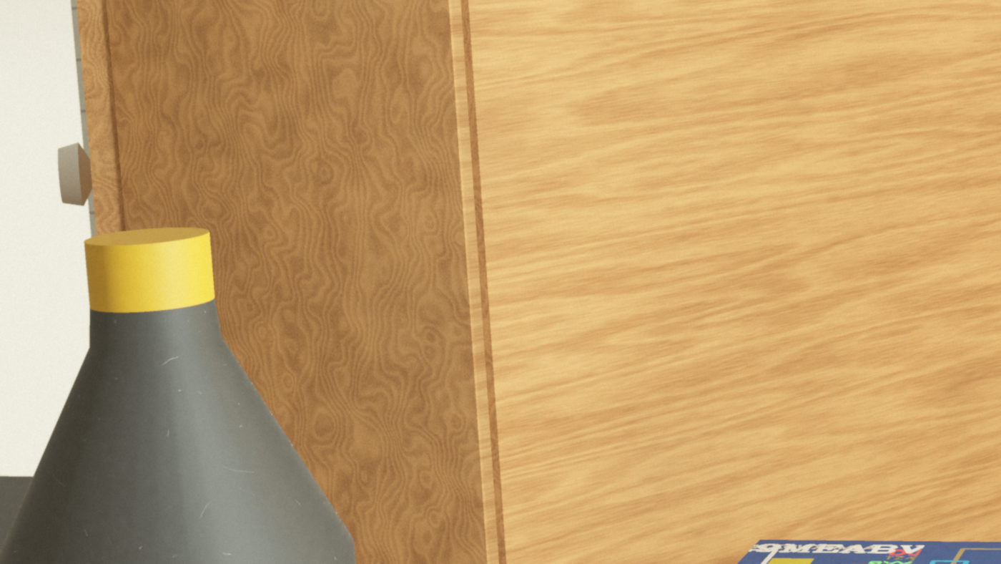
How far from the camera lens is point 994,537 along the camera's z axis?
1.094 meters

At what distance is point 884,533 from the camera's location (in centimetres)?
105.1

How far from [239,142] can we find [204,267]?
282mm

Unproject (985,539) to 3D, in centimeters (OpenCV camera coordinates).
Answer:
(17.7, 9.4, 109.1)

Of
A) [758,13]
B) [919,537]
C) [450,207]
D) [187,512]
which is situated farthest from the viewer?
[919,537]

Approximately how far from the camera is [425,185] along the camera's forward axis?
921 millimetres

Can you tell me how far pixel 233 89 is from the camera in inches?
38.80

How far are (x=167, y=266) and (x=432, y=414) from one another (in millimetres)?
245

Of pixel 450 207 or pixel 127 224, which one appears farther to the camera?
pixel 127 224

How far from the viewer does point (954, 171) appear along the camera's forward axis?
3.496 ft

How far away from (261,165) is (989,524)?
0.308 metres

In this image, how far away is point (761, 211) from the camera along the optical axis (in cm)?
99.7

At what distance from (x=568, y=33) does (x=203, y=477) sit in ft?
0.927

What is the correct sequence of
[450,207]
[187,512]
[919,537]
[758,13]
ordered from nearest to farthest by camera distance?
1. [187,512]
2. [450,207]
3. [758,13]
4. [919,537]

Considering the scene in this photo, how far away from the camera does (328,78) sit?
3.112 feet

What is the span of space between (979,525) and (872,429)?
73 millimetres

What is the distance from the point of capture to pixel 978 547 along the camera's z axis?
3.017 ft

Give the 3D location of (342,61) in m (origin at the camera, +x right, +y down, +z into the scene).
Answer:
(-0.050, -0.070, 0.942)

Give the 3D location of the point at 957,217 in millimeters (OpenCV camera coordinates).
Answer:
(164, -23, 1068)

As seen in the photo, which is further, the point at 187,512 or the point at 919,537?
the point at 919,537

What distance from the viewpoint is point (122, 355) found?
703 mm

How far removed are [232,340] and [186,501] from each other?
12.51 inches

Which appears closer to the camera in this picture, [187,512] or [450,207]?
[187,512]
